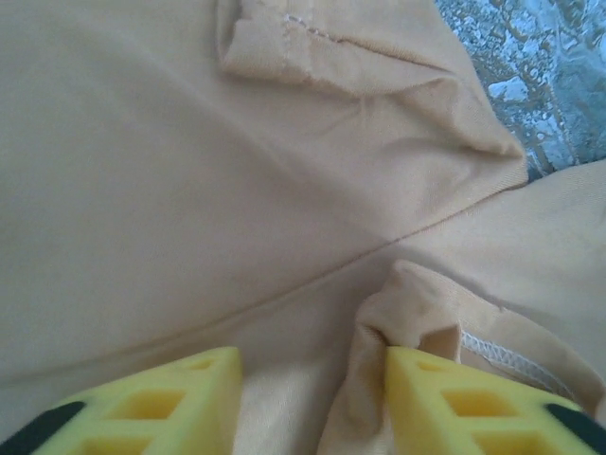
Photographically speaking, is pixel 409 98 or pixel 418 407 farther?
pixel 409 98

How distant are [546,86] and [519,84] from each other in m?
0.012

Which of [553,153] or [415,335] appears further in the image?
[553,153]

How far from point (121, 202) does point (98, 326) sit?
0.097 ft

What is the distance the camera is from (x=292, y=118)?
0.099 m

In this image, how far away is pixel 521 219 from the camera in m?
0.126

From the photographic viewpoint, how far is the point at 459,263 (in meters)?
0.119

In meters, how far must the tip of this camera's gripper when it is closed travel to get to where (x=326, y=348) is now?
0.013

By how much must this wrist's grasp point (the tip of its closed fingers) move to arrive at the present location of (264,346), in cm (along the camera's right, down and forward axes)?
(-1.3, -0.3, 0.7)

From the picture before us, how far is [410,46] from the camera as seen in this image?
10.9cm

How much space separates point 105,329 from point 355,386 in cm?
6.2

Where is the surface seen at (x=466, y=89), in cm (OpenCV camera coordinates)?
(5.0, -4.3, 11.6)

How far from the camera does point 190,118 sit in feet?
0.297

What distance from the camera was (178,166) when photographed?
90 mm

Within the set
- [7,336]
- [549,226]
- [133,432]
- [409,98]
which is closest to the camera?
[133,432]

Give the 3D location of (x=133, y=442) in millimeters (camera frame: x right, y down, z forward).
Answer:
(-28, 34, 59)

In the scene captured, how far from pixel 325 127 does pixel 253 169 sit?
2.3 centimetres

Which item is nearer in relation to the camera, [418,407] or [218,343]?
[418,407]

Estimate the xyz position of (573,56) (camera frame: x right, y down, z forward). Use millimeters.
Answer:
(94, -61, 130)

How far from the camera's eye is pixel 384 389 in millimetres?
94

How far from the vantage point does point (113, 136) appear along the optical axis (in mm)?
85

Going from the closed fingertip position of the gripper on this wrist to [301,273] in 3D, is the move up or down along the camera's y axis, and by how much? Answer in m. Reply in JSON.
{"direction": "up", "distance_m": 0.023}

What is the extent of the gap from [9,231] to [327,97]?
8.2 centimetres

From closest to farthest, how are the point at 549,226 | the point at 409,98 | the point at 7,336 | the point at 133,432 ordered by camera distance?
1. the point at 133,432
2. the point at 7,336
3. the point at 409,98
4. the point at 549,226

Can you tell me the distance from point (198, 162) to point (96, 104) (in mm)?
26

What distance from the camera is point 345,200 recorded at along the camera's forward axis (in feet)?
0.344

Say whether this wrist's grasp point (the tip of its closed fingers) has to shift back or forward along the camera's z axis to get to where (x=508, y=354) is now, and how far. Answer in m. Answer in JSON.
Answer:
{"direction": "forward", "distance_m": 0.020}
